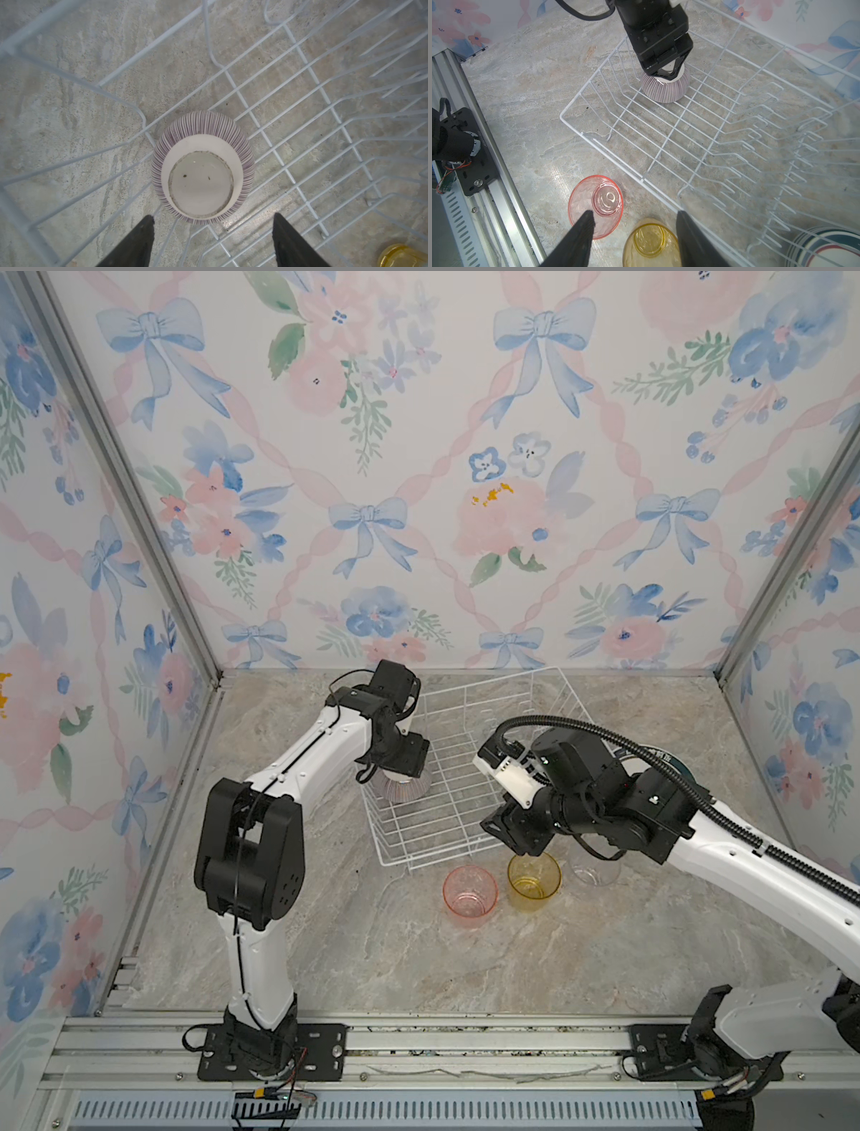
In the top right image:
Is the pink tumbler located at (596, 206) found on the right side of the jaws from the camera's view? Answer: Nope
You're looking through the wrist camera. How would you move to aim straight at the yellow tumbler located at (649, 244)? Reply in plain English. Answer: 3.1cm right and 21.8cm down should do it.
depth from camera for the pink tumbler located at (596, 206)
Reply in plain English. Answer: Close to 30.6cm.
